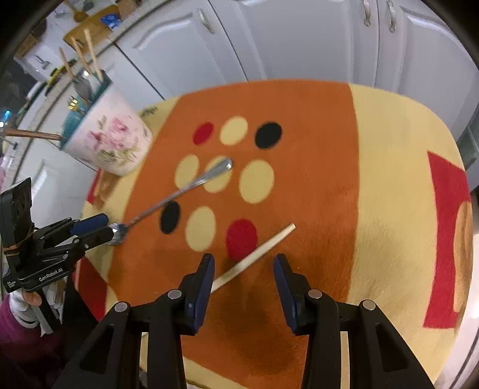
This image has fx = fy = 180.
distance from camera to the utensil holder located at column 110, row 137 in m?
Approx. 0.173m.
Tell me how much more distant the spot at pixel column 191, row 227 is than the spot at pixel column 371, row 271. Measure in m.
Approx. 0.062m.
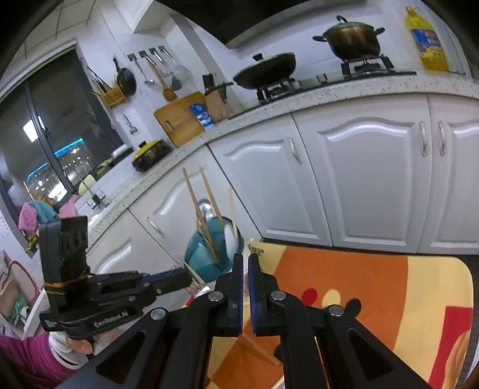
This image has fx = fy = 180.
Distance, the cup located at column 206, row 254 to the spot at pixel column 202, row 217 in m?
Approx. 0.075m.
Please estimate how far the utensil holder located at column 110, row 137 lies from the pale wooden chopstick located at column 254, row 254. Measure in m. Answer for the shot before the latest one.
Approx. 0.215m.
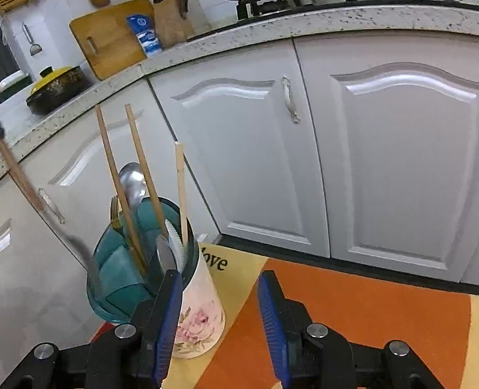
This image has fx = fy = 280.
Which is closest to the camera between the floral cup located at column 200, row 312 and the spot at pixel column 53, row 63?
The floral cup located at column 200, row 312.
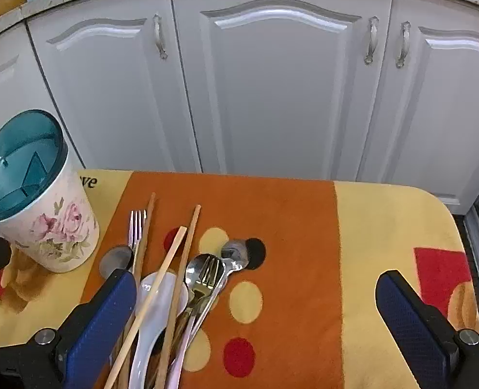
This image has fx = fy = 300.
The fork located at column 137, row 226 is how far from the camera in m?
Approx. 0.315m.
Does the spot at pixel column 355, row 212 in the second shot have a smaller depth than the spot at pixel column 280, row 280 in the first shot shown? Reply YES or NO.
NO.
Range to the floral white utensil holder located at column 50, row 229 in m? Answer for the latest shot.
Approx. 0.235m.
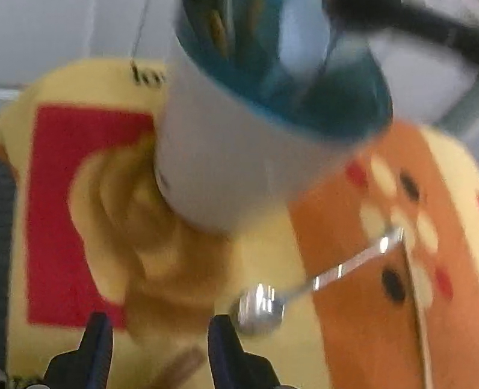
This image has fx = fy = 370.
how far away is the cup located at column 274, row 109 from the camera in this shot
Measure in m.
Approx. 0.137m.
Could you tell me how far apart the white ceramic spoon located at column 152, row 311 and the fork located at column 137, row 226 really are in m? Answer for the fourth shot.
Approx. 0.104m.
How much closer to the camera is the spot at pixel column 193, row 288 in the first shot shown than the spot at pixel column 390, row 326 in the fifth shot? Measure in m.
0.175m.
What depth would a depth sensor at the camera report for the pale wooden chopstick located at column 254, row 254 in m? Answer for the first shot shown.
Approx. 0.137m.
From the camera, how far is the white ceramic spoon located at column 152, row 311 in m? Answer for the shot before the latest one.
Approx. 0.246m.
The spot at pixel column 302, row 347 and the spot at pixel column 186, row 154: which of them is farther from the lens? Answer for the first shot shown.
The spot at pixel column 186, row 154.
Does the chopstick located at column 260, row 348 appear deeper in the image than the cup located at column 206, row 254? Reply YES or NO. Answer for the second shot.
NO.
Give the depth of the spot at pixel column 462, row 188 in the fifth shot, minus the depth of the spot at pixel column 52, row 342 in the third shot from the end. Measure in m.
-0.102m.
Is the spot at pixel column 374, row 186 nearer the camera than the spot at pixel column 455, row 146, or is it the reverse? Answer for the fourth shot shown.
The spot at pixel column 374, row 186.
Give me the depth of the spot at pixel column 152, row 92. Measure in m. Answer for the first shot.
Approx. 0.665m.
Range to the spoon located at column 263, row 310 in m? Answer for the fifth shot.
Approx. 0.209m.
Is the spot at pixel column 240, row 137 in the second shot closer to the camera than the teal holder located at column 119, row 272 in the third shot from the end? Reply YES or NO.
NO.
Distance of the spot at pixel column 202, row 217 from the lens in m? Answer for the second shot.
Approx. 0.340m.
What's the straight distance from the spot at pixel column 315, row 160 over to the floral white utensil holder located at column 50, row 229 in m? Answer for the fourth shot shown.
Approx. 0.669m.
